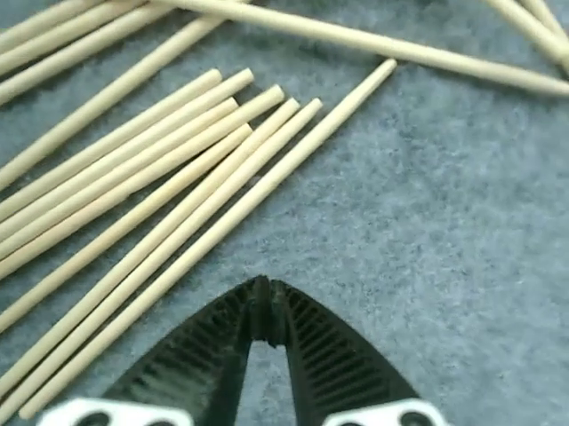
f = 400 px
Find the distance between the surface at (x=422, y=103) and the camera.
14.1 centimetres
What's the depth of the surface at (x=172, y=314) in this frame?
15.2 centimetres
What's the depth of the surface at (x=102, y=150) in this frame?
14.1 centimetres
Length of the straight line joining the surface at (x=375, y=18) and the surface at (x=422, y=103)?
3.3 centimetres
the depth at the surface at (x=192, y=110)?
14.0 centimetres
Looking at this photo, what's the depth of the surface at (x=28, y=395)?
15.3 centimetres
